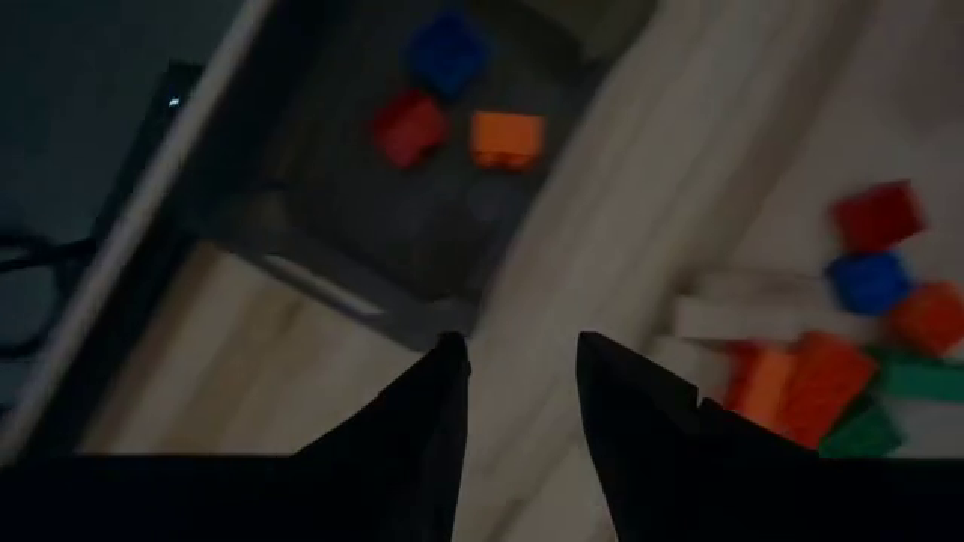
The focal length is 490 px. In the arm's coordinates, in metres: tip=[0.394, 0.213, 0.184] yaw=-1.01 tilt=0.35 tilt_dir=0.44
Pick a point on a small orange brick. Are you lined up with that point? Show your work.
Small orange brick: pixel (506, 134)
Spot straight below the gripper: (490, 308)
Offset right in the picture: about 0.006 m
Offset up in the picture: about 0.091 m
Picture right, in the arm's axes = (cos(yaw), sin(yaw)) = (cos(-1.01), sin(-1.01)) = (0.532, -0.847)
Picture up, in the arm's axes = (-sin(yaw), cos(yaw)) = (0.847, 0.532)
Move = offset right * picture right + offset up * picture up = 0.006 * (0.532, -0.847) + 0.091 * (0.847, 0.532) = (0.080, 0.043) m
New position = tip + move = (0.394, 0.213) + (0.080, 0.043) = (0.474, 0.256) m
Distance to move = sqrt(0.080^2 + 0.043^2) = 0.091 m
Lined up (within 0.02 m)? 0.091 >= 0.02, so no
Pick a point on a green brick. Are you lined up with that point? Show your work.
Green brick: pixel (865, 435)
Spot straight below the gripper: (490, 308)
Offset right in the picture: about 0.224 m
Offset up in the picture: about -0.076 m
Picture right, in the arm's axes = (cos(yaw), sin(yaw)) = (cos(-1.01), sin(-1.01)) = (0.532, -0.847)
Picture up, in the arm's axes = (-sin(yaw), cos(yaw)) = (0.847, 0.532)
Move = offset right * picture right + offset up * picture up = 0.224 * (0.532, -0.847) + (-0.076) * (0.847, 0.532) = (0.055, -0.230) m
New position = tip + move = (0.394, 0.213) + (0.055, -0.230) = (0.449, -0.017) m
Distance to move = sqrt(0.055^2 + (-0.230)^2) = 0.236 m
Lined up (within 0.02 m)? 0.236 >= 0.02, so no
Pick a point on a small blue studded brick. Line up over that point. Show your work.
Small blue studded brick: pixel (868, 276)
Spot straight below the gripper: (490, 308)
Offset right in the picture: about 0.218 m
Offset up in the picture: about 0.019 m
Picture right, in the arm's axes = (cos(yaw), sin(yaw)) = (cos(-1.01), sin(-1.01)) = (0.532, -0.847)
Picture up, in the arm's axes = (-sin(yaw), cos(yaw)) = (0.847, 0.532)
Move = offset right * picture right + offset up * picture up = 0.218 * (0.532, -0.847) + 0.019 * (0.847, 0.532) = (0.132, -0.175) m
New position = tip + move = (0.394, 0.213) + (0.132, -0.175) = (0.526, 0.038) m
Distance to move = sqrt(0.132^2 + (-0.175)^2) = 0.219 m
Lined up before moving (within 0.02 m)? 0.219 >= 0.02, so no
